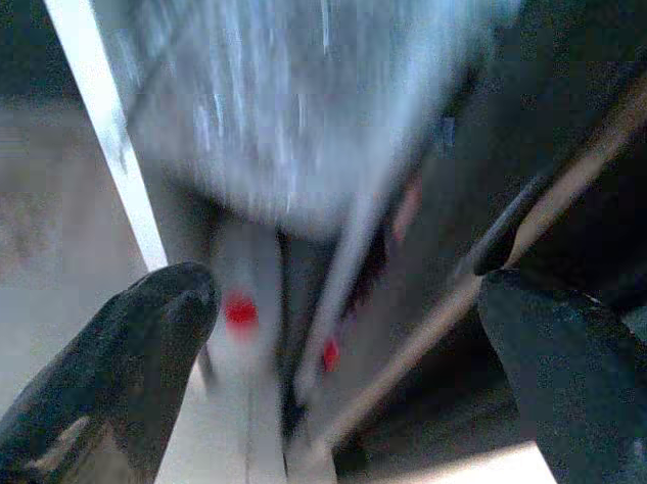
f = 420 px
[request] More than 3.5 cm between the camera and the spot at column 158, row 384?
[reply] Yes
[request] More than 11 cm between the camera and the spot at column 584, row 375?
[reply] No
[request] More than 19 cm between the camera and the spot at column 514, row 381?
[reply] No
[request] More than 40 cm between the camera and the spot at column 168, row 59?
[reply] No
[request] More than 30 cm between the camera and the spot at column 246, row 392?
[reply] Yes
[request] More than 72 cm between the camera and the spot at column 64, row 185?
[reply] Yes
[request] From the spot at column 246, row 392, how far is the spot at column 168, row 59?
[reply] Taking depth into account, the spot at column 246, row 392 and the spot at column 168, row 59 are 63 cm apart.
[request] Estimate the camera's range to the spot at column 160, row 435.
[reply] Seen from the camera, the spot at column 160, row 435 lies at a depth of 8 cm.
